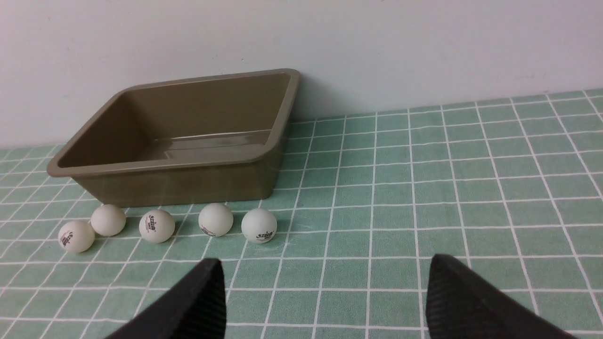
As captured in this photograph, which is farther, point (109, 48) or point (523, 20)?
point (109, 48)

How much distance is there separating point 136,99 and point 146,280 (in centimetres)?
30.5

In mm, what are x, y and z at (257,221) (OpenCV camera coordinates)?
(-59, 49, 468)

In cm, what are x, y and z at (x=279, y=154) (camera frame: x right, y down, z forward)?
(-4.2, -2.9, 55.6)

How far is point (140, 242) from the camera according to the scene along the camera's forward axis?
53.8 centimetres

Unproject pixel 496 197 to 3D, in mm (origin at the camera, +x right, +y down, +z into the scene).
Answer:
(203, 23, 470)

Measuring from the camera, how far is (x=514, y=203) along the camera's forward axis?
1.504ft

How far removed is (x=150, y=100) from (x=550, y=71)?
1.877 feet

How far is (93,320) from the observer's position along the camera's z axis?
453 mm

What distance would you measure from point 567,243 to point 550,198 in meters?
0.06

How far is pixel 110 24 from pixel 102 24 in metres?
0.01

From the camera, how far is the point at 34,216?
0.64 meters

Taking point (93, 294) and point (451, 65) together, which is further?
point (451, 65)

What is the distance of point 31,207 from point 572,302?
0.72m

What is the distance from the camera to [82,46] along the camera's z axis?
2.063 feet

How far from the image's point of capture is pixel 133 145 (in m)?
0.67

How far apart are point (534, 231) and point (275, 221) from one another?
0.27 meters

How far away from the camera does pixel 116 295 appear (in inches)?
18.78

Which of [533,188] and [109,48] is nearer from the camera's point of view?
[533,188]

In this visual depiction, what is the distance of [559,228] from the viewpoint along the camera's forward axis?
0.42 m

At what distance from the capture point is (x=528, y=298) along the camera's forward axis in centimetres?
37.1
